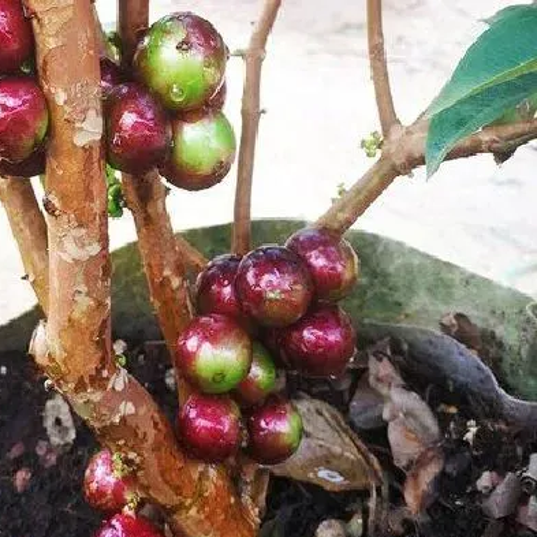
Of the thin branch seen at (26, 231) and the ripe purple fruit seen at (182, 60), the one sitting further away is the thin branch.
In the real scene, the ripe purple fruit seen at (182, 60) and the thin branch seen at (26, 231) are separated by 7.9 centimetres, point to point.
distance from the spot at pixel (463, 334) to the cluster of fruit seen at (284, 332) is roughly 14.5 centimetres
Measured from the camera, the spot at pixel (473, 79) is 30.4 centimetres away.
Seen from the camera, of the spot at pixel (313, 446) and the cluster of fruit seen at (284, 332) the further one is the spot at pixel (313, 446).
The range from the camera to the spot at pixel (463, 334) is 52.5 centimetres.
